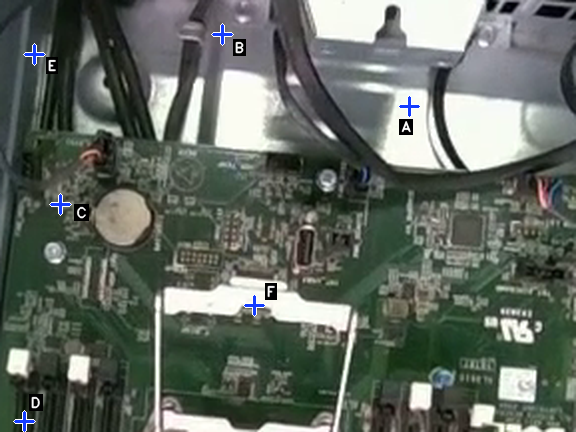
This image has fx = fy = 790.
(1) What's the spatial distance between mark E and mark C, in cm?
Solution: 6.0
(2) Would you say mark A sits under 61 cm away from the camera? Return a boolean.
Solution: true
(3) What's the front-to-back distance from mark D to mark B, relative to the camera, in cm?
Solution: 4.7
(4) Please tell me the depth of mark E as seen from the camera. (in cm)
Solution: 30.1
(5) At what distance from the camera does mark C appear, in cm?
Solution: 28.5
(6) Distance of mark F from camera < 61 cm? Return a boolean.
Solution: true
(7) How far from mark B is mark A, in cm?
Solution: 7.7
